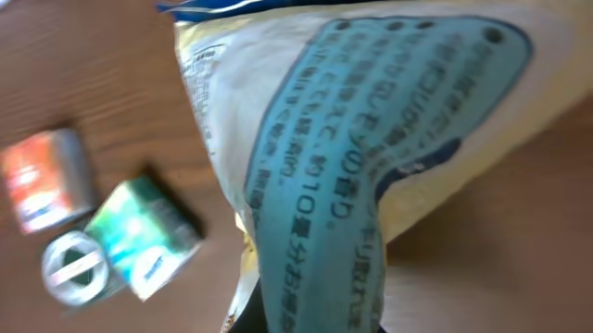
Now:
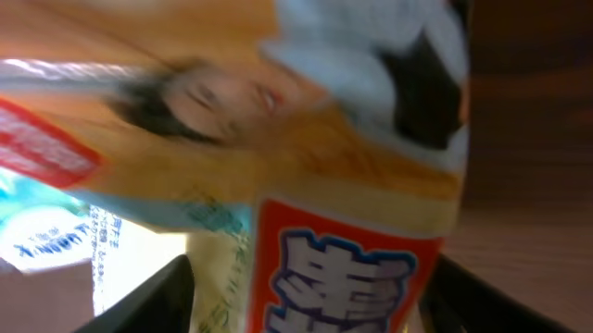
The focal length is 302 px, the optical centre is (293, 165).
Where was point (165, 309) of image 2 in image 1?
on the gripper
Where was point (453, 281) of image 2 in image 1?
on the gripper
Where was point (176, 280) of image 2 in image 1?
on the gripper
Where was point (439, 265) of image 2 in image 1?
on the gripper
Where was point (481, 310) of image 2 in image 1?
on the gripper
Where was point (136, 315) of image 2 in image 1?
on the gripper
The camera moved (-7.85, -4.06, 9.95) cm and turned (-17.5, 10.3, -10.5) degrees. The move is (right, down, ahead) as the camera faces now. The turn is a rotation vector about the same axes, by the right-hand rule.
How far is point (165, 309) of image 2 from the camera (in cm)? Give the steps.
Match in image 1: it moves with the camera, so can't triangulate
Depth by eye: about 7.6 cm
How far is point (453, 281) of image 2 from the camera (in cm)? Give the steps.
Match in image 1: it moves with the camera, so can't triangulate
Depth by eye: about 7.0 cm
